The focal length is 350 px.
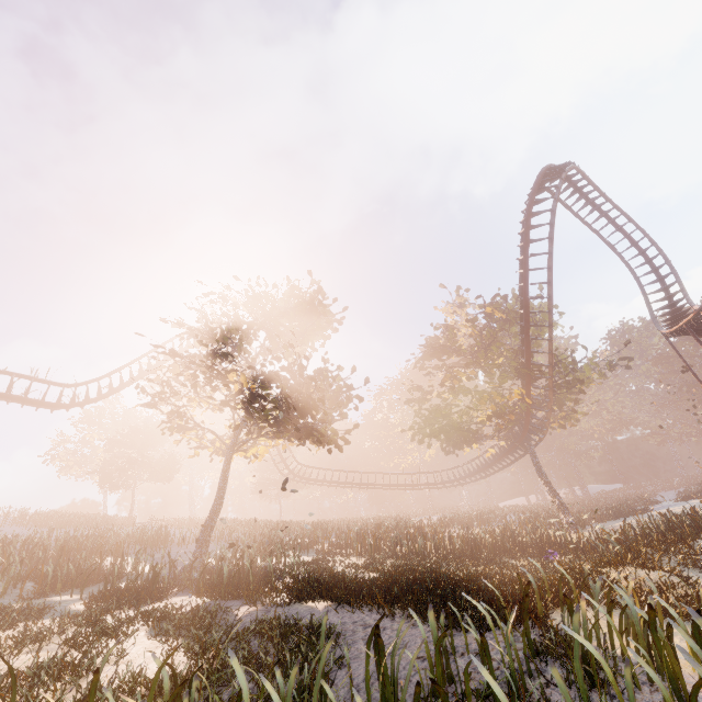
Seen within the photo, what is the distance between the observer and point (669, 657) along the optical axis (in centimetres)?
435

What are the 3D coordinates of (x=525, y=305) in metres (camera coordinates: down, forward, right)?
(-2.93, 22.59, 11.26)

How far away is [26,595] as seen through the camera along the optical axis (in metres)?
11.6

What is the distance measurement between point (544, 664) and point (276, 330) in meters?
16.8

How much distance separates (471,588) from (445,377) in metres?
18.0

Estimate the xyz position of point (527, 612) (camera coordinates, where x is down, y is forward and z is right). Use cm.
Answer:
(410, 550, 276)

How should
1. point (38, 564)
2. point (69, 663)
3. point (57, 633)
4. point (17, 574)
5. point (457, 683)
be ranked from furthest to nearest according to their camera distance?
1. point (38, 564)
2. point (17, 574)
3. point (57, 633)
4. point (69, 663)
5. point (457, 683)

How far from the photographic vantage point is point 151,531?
25.2m

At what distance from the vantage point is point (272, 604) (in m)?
10.4

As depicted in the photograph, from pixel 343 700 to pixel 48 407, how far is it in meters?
28.5

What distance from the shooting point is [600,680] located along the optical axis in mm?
4301

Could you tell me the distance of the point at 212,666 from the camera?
18.5 ft

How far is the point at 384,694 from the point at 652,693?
3.19 meters

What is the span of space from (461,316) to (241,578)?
101 ft

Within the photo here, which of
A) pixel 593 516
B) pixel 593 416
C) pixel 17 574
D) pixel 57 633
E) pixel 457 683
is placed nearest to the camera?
pixel 457 683

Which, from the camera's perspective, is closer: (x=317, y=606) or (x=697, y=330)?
(x=317, y=606)

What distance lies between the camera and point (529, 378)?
24062mm

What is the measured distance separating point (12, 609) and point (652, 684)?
15.7 m

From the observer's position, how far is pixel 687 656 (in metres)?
2.50

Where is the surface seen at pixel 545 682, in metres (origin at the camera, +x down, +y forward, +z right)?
(4.32, 4.57, 2.54)

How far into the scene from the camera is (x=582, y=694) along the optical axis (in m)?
3.46

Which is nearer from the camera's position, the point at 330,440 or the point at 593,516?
the point at 330,440
